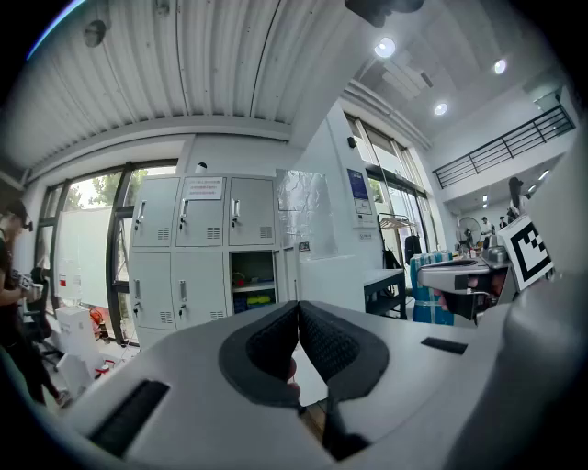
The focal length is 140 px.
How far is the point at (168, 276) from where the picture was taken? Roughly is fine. About 0.55 m from the camera.
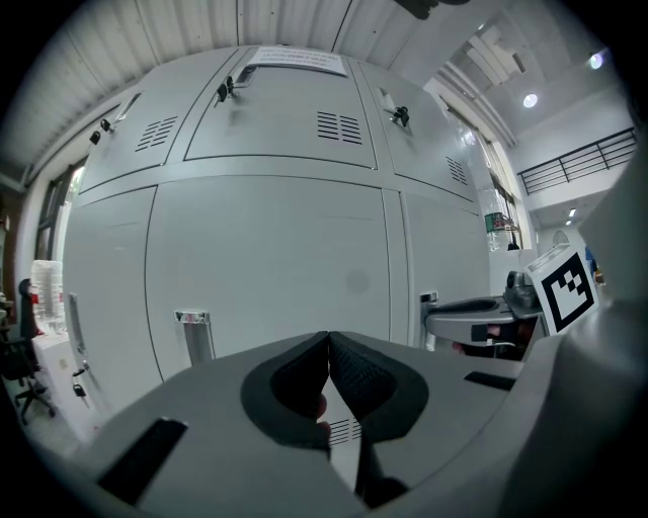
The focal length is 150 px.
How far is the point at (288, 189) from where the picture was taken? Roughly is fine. About 0.16 m from the camera.
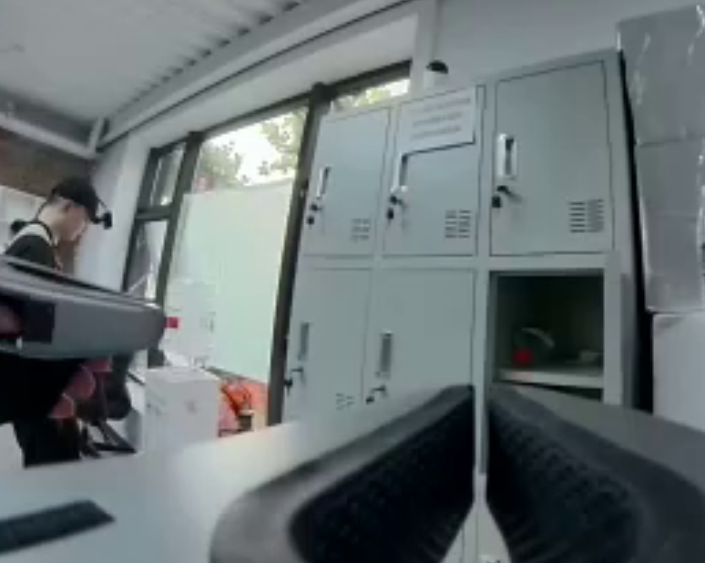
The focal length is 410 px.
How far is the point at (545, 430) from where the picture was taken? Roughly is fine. About 0.09 m from the camera.
